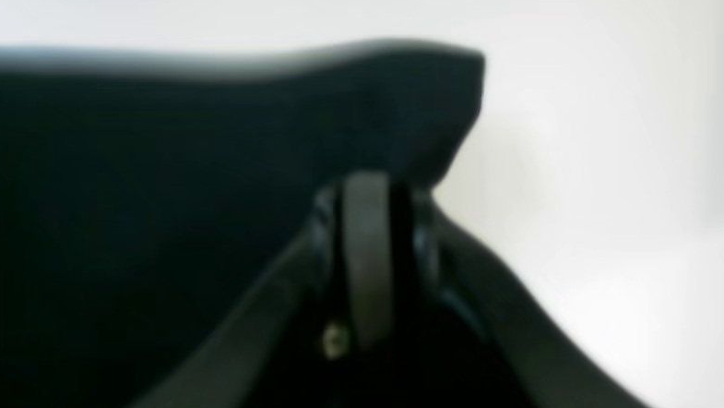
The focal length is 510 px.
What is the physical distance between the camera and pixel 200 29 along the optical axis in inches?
6.49

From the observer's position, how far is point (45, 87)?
0.152m

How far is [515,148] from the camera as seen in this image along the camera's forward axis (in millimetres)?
161

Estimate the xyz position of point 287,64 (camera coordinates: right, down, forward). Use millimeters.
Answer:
(-22, -42, 159)

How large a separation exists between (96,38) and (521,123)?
0.438 feet

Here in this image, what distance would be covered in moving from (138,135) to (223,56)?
1.36 inches

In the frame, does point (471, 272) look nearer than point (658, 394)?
Yes

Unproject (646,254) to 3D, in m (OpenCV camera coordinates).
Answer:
(0.091, 0.016, 0.155)

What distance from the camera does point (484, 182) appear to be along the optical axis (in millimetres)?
158

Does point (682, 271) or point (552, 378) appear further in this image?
point (682, 271)

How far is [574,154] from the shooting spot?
161 mm

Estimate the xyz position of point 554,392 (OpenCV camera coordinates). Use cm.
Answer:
(2.4, 2.3, 5.9)

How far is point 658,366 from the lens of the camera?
0.485 ft

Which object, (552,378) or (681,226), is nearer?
(552,378)

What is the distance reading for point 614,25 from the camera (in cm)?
17.1

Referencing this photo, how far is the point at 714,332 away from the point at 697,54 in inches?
3.69

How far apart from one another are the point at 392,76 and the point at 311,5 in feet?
0.119

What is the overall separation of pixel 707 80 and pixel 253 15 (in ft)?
0.499

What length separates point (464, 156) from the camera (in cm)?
15.8

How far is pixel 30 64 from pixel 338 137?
0.299 feet

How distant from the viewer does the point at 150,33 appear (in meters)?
0.164
